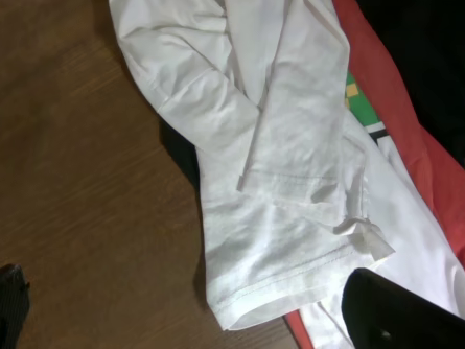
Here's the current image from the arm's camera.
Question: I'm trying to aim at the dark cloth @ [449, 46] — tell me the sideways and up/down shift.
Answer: Right 23.3 centimetres and up 3.9 centimetres.

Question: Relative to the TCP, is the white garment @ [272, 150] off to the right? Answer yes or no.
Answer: Yes.

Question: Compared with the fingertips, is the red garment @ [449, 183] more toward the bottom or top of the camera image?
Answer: Top.

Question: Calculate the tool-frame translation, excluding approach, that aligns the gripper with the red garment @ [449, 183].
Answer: Right 21.7 centimetres and down 6.1 centimetres.

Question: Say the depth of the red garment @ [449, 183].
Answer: 27.6 centimetres.

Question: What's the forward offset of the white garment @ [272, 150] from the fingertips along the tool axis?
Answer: 17.2 centimetres.

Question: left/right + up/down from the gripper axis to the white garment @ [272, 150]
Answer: Right 6.7 centimetres and down 3.3 centimetres.

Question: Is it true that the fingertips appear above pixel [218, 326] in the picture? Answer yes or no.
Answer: Yes.

